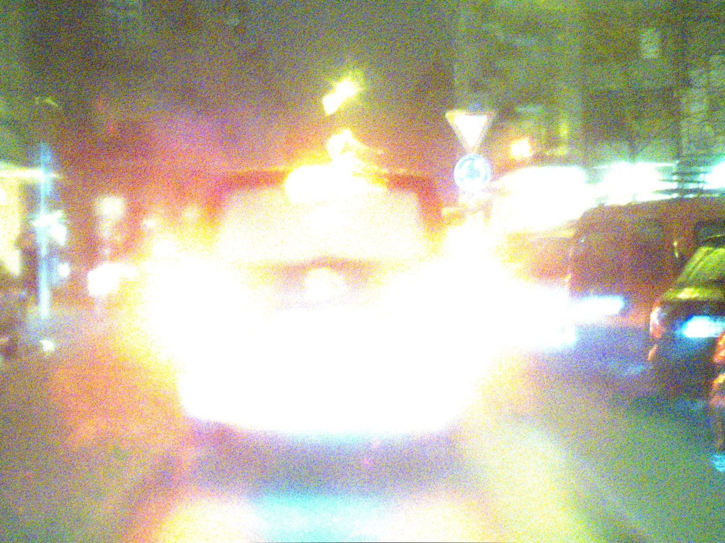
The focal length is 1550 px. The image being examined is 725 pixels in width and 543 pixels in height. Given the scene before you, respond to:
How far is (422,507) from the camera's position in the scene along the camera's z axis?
895 cm

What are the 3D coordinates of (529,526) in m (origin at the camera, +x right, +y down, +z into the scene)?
(0.88, 1.33, 8.17)

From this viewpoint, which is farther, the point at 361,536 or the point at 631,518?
the point at 631,518

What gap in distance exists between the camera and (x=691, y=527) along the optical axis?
809 centimetres

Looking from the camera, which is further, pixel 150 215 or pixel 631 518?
pixel 150 215

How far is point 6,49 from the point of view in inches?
1445

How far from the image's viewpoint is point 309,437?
9719 millimetres

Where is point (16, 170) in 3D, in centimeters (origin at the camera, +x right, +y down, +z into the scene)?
(-757, -220, 3405)

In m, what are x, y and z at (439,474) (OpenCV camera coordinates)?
(0.49, 1.28, 9.85)

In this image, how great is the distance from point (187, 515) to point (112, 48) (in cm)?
5341

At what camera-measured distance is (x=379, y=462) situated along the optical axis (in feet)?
32.7

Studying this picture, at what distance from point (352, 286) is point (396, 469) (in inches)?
47.6

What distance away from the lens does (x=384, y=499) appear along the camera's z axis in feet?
30.4

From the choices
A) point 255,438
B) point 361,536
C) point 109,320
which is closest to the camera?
point 361,536

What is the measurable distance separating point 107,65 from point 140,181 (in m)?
4.72

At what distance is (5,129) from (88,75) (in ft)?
81.2

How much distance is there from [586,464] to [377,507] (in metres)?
2.03

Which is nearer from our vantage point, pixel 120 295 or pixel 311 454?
pixel 311 454

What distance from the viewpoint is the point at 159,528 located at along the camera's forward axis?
8.13m

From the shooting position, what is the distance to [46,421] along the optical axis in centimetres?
1267

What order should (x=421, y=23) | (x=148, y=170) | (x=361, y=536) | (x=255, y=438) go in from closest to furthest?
(x=361, y=536) < (x=255, y=438) < (x=421, y=23) < (x=148, y=170)

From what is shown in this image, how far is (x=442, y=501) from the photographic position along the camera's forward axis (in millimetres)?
9109

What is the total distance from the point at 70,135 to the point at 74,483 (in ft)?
170
